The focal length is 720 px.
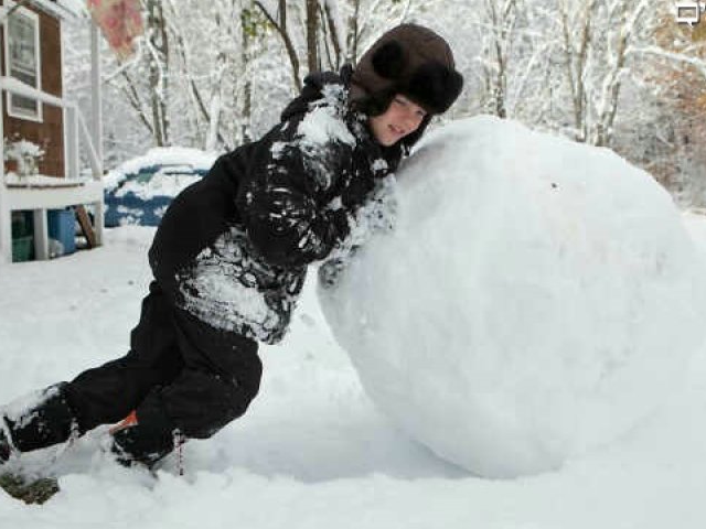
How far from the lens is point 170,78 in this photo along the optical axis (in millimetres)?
21322

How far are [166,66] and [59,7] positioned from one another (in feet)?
39.6

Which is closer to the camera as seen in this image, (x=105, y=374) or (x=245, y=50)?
(x=105, y=374)

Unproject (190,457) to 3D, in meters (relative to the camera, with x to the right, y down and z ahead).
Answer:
(-0.55, 0.65, 2.38)

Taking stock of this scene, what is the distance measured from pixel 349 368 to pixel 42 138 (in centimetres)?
698

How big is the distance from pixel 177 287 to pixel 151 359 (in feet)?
1.07

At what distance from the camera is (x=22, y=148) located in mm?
7440

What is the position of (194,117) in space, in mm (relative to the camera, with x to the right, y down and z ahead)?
(-5053, -4698, 22640)

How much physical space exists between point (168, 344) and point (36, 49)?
26.6 feet

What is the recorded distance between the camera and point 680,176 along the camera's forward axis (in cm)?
2721

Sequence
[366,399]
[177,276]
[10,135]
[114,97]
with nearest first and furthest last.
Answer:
1. [177,276]
2. [366,399]
3. [10,135]
4. [114,97]

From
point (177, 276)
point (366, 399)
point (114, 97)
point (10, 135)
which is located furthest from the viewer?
point (114, 97)

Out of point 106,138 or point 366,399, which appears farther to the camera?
point 106,138

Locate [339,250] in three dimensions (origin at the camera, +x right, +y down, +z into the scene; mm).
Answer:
(-40, -40, 2071)

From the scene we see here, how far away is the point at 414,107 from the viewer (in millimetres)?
1958

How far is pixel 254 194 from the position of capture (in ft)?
6.17

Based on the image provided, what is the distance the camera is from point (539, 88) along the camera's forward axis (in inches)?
893

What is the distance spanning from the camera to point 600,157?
2142mm

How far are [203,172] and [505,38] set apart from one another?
1259 centimetres

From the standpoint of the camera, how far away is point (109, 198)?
1118cm

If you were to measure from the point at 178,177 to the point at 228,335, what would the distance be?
927 centimetres

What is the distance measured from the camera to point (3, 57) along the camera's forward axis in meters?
8.00
